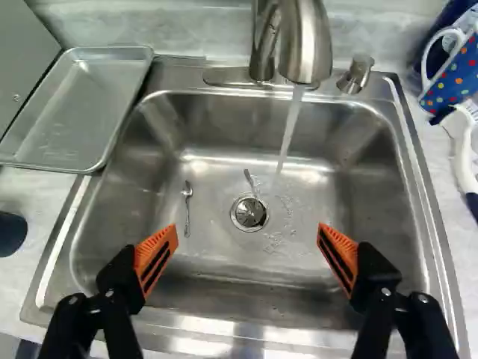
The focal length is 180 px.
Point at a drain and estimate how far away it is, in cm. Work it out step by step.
Pixel: (249, 216)
Endpoints: (233, 203), (264, 224)
Apparent span = √((264 − 233)² + (224 − 203)²) = 37 px
Actual span ≈ 11.0 cm
Distance from the camera = focal length × actual span / apparent span = 180 × 11.0 / 37 = 53.5 cm
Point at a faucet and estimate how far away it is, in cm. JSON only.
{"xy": [301, 22], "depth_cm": 15.5}
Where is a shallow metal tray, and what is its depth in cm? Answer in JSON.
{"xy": [65, 129], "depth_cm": 35.8}
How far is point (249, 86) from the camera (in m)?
0.39
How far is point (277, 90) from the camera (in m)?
0.39
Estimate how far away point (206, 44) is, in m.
0.41
